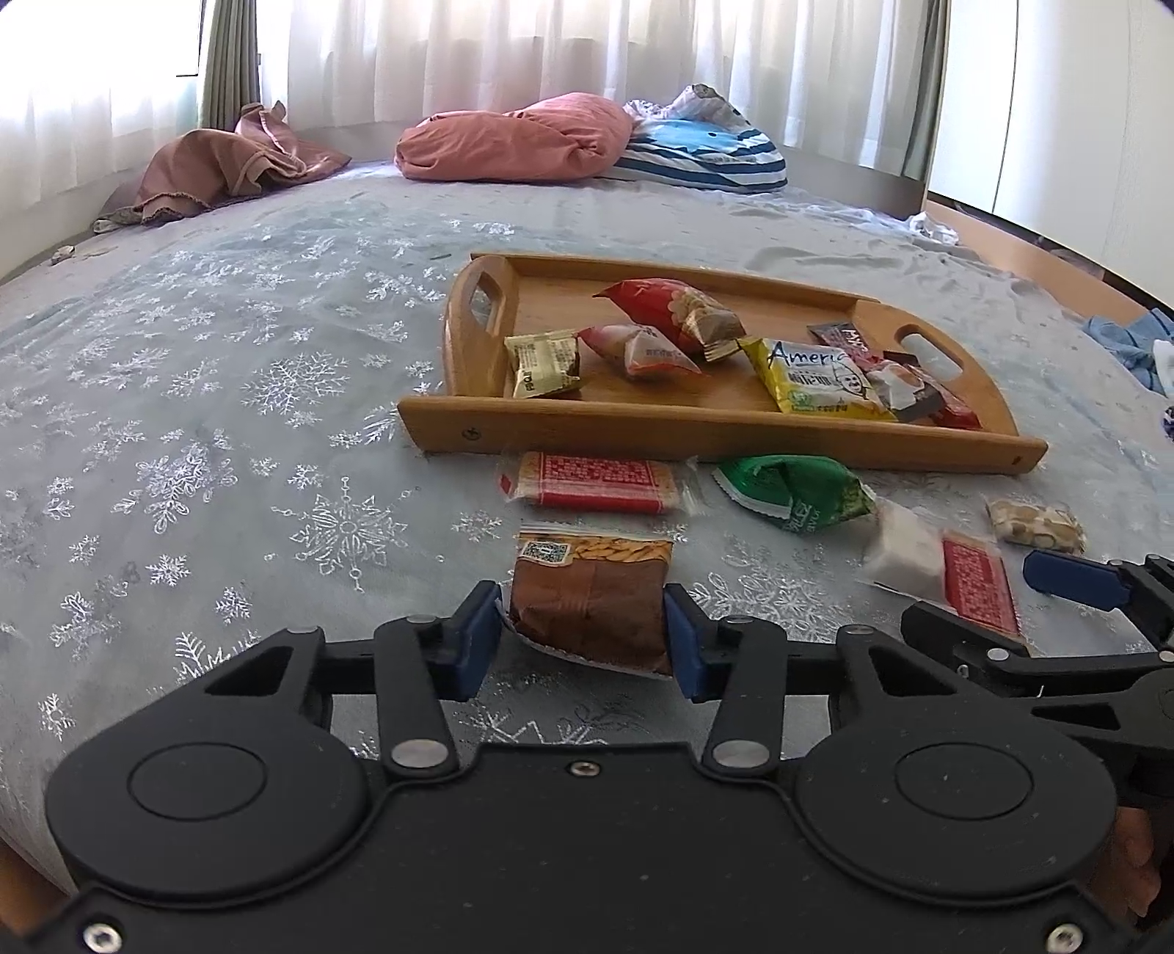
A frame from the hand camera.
The photo shows the yellow packet seen at [822, 379], relative to the flat red-printed biscuit pack seen at [599, 481], on the right.
depth from camera, the red-and-tan packet seen at [672, 312] vs the crumpled green packet seen at [797, 489]: farther
The vertical direction in the picture that takes the crumpled green packet seen at [797, 489] to the red-and-tan packet seen at [672, 312] is up.
The answer for where the brown snack pack seen at [595, 599] is vertically in the image relative to the yellow packet seen at [822, 379] is down.
Sliding the flat red-printed biscuit pack seen at [599, 481] over to the red-and-tan packet seen at [672, 312] would move it in the image in this vertical direction: up.
In order to be centred horizontally, the crumpled green packet seen at [797, 489] would have to be shifted to the left.
Left/right direction to push the yellow packet seen at [822, 379] to the brown snack pack seen at [595, 599]: left.
